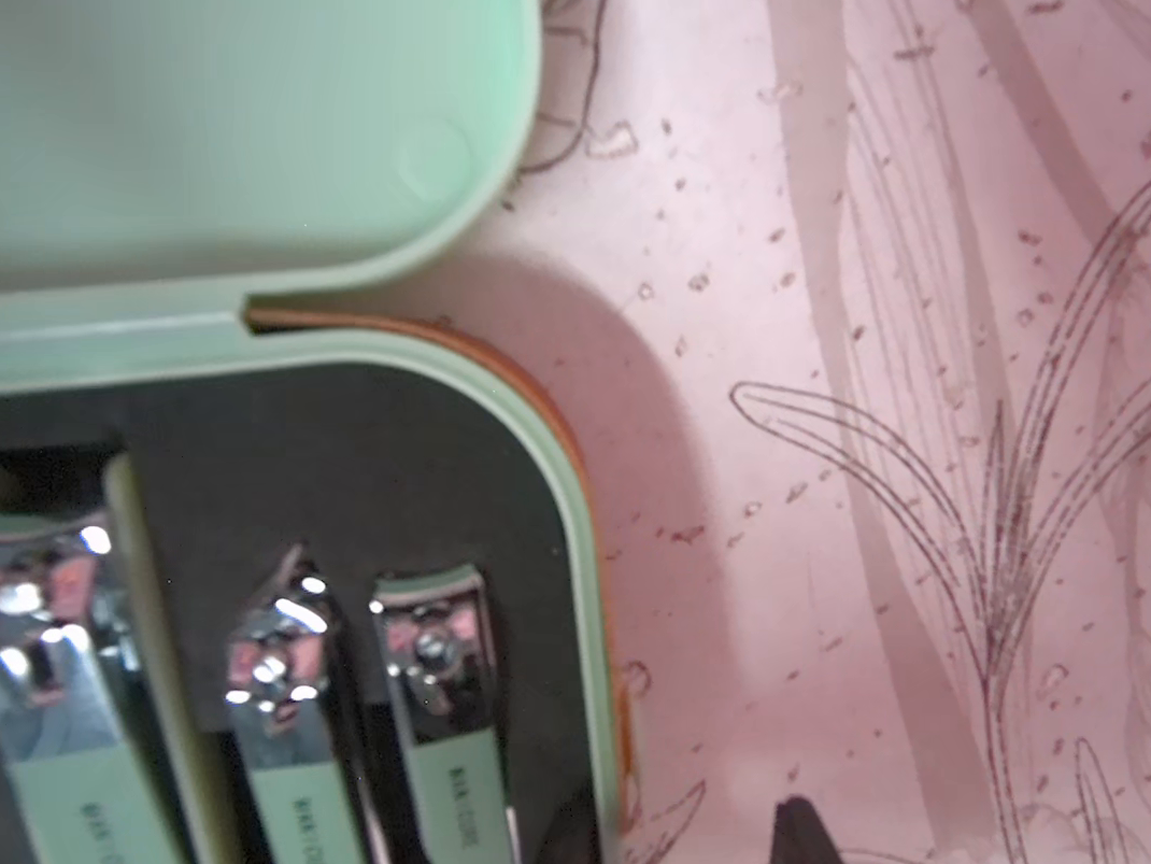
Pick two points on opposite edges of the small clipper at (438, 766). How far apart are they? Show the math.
Real size ≈ 1.2 cm
Edge pixels: (405, 772), (499, 756)
Size in pixels = √((499 - 405)² + (772 - 756)²) = 95 px
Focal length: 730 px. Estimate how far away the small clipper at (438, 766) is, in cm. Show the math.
Depth = focal length · real size / size in pixels = 730 · 1.2 / 95 = 9.2 cm
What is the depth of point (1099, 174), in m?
0.11
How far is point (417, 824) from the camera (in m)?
0.09
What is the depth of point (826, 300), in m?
0.10
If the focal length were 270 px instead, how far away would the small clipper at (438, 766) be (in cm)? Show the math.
Depth = focal length · real size / size in pixels = 270 · 1.2 / 95 = 3.4 cm
